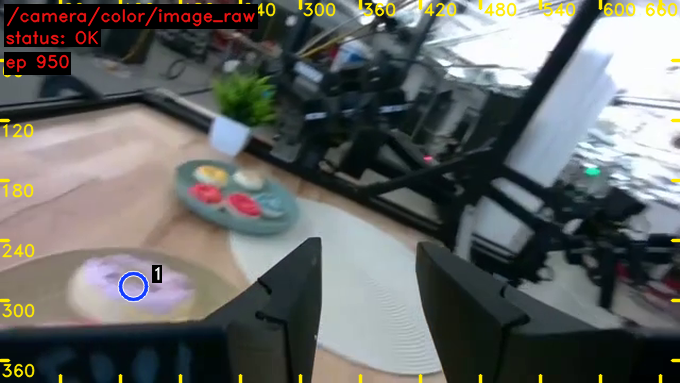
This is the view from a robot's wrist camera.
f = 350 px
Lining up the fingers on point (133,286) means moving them 146 millimeters left and 75 millimeters down.
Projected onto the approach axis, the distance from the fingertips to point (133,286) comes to 90 millimeters.
